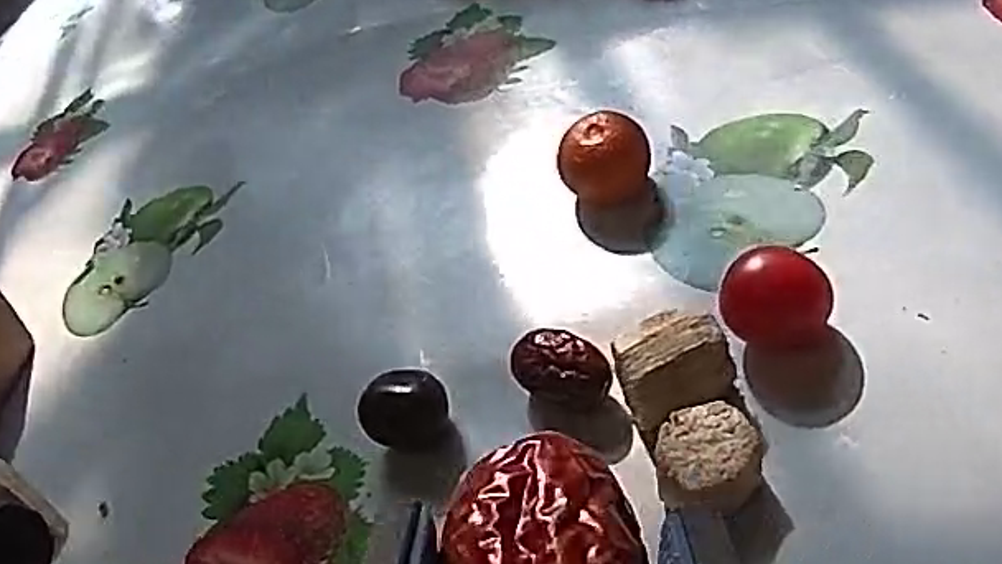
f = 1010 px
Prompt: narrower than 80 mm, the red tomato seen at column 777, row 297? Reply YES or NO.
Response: YES

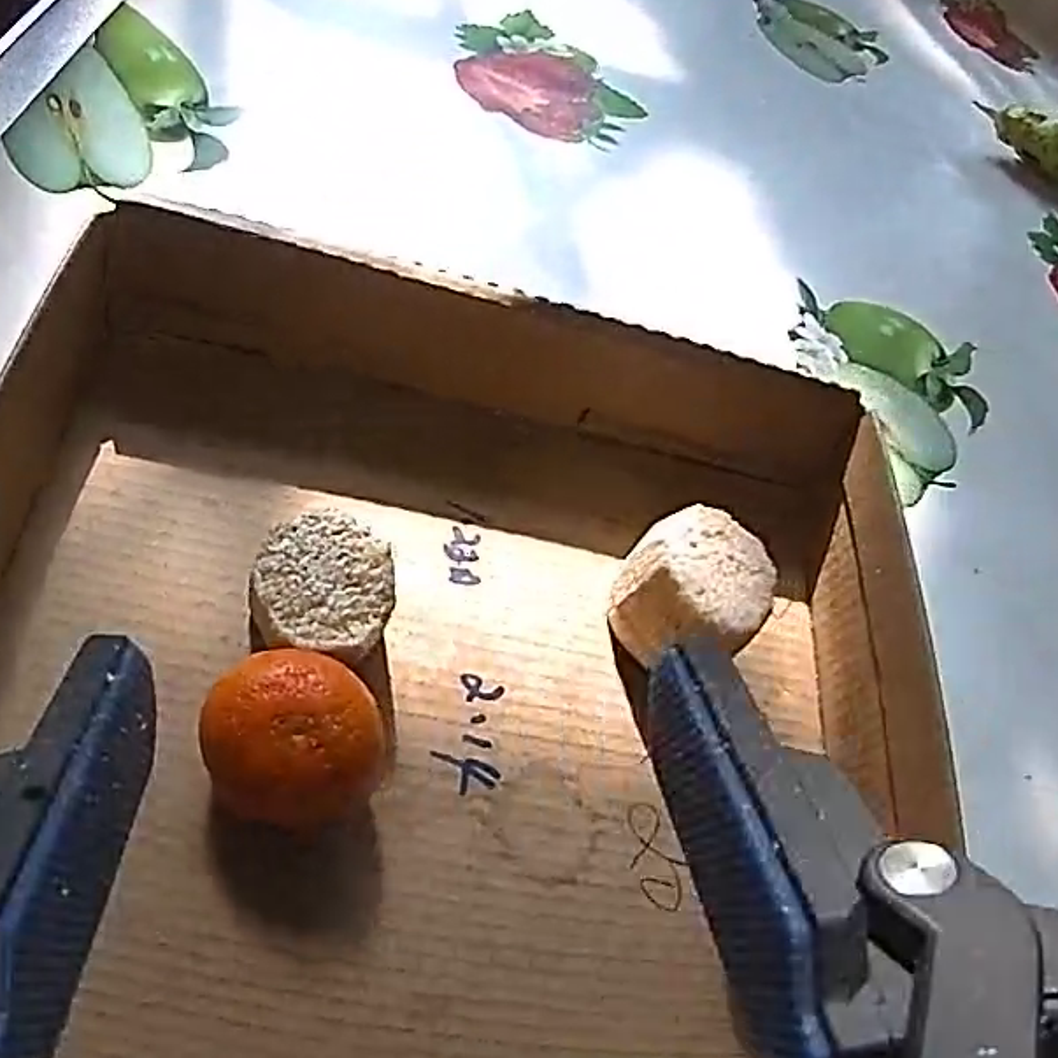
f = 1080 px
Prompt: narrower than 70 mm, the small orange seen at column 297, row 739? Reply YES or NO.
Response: YES

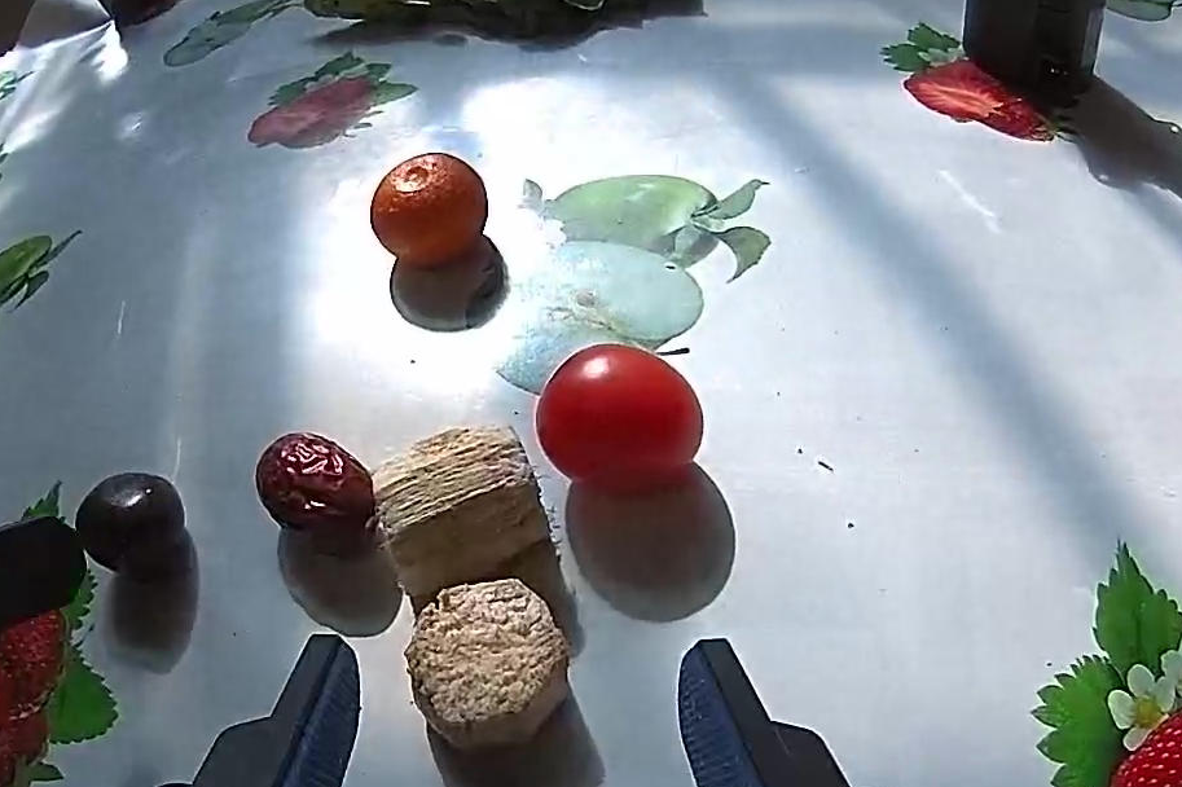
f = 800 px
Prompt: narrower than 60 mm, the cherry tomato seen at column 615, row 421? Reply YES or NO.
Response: YES

